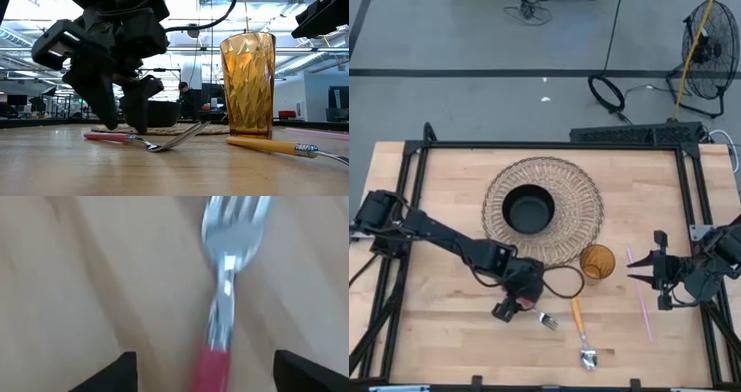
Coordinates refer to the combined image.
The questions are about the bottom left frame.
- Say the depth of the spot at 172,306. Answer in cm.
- approx. 12.2 cm
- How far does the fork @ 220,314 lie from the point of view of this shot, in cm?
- approx. 12.4 cm
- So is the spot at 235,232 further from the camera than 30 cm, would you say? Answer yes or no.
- no
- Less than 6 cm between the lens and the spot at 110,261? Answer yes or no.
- no
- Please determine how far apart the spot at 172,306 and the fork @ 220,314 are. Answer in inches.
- approx. 0.8 in
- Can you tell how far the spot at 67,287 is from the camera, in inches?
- approx. 4.6 in
